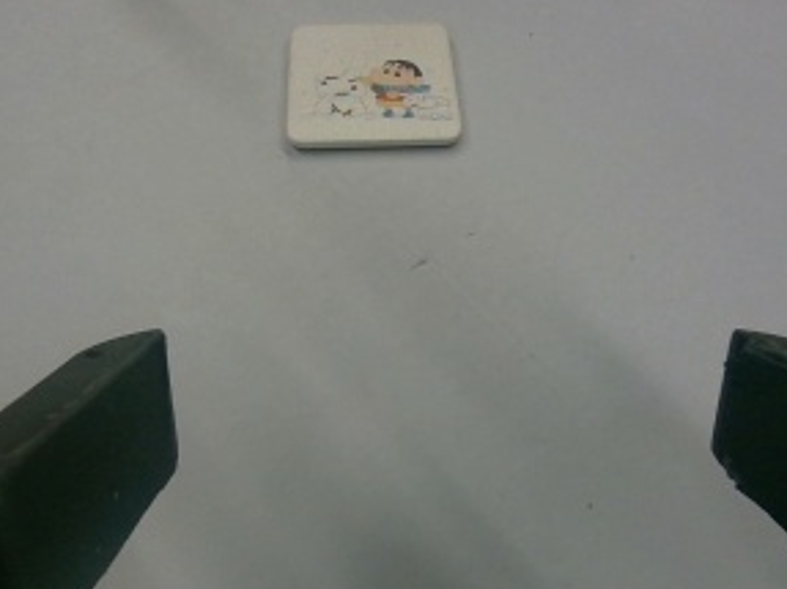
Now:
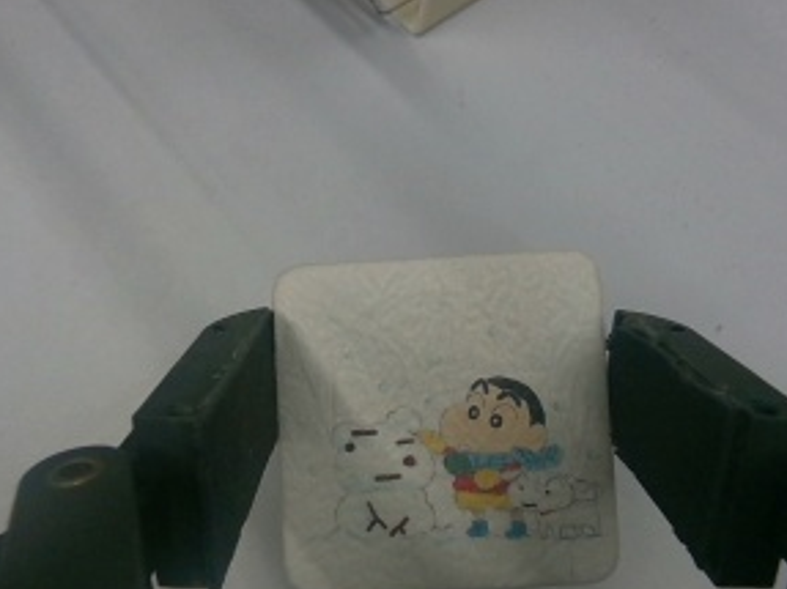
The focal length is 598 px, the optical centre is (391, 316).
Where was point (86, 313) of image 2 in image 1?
[116, 32]
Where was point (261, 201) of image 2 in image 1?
out of view
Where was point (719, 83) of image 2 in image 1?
out of view
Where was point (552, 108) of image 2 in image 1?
out of view
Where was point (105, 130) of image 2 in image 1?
out of view
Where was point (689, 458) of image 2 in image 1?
on the gripper
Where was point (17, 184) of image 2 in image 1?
out of view
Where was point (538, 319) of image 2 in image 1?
out of view
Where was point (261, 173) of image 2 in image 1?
out of view
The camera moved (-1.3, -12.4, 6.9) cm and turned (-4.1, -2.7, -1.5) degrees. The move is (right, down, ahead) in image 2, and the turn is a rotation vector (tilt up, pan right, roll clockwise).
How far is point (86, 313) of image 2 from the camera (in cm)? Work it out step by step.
In image 1: (116, 32)
Lens distortion: small
With the camera's turn undone = (116, 32) rotated by (4.1, 2.7, 1.5) degrees = (148, -23)
Shift in y = -23 - 313 = -336 px
Pixels from centre = -23 - 316 = -339 px
Depth = (focal length × move down - pixels from centre × move ahead) / shift = (598 × (-12.4) - (-339) × 6.9) / (-336) = (-7415.2 - (-2339.1)) / (-336) = -5076.1 / (-336) = 15.1 cm
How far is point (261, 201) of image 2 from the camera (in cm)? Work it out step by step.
In image 1: out of view, so can't triangulate
Depth by eye ≈ 16.0 cm
